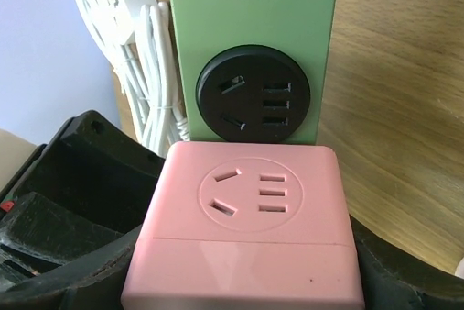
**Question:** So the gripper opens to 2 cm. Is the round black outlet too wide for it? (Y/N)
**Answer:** Y.

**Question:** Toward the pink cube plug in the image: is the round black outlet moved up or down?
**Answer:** Down.

